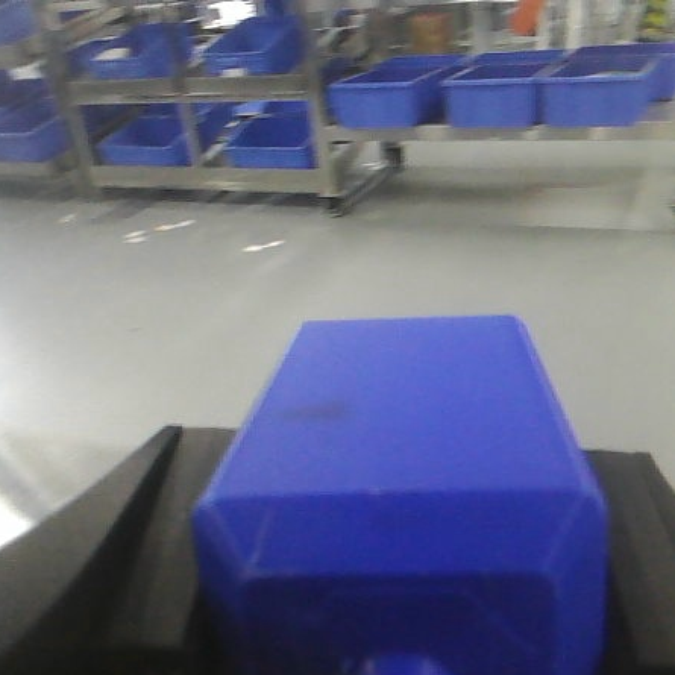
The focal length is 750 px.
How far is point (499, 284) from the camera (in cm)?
245.7
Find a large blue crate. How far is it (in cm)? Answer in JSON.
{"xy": [493, 97], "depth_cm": 264.6}
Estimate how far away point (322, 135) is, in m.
3.03
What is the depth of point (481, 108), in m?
2.68
